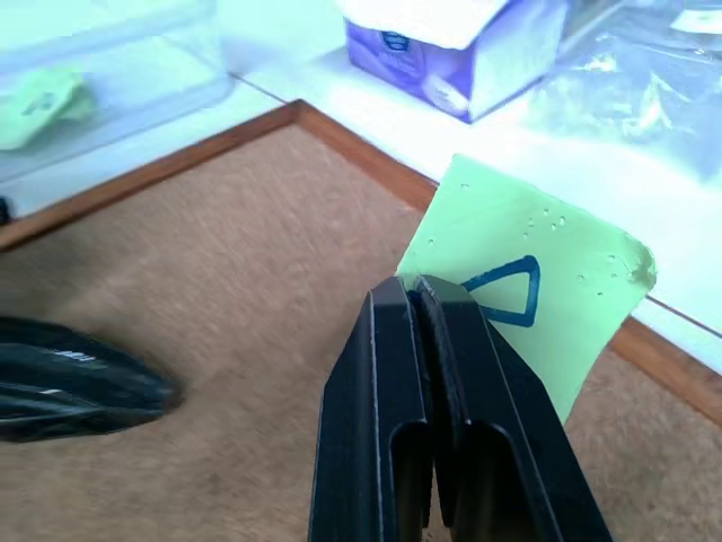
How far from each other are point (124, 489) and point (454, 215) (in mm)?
129

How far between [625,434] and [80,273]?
223mm

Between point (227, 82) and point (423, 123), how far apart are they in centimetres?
14.7

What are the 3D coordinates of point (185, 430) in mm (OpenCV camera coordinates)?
(-57, 54, 149)

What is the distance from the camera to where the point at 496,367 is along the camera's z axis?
66 millimetres

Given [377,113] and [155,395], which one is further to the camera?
[377,113]

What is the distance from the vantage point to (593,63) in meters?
0.289

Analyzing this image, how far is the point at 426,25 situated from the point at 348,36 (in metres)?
0.092

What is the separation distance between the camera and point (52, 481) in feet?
0.454

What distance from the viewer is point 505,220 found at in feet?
0.336

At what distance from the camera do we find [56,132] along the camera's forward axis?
276mm

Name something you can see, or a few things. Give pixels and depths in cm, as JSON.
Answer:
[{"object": "green note", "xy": [530, 282], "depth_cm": 10.1}]

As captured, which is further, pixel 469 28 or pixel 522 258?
pixel 469 28

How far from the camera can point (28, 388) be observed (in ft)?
0.418

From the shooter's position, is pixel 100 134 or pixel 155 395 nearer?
pixel 155 395

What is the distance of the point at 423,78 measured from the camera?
0.283 m

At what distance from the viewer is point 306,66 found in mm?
337

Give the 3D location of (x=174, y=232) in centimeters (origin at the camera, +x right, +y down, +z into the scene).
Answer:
(-8.7, -1.8, 21.2)
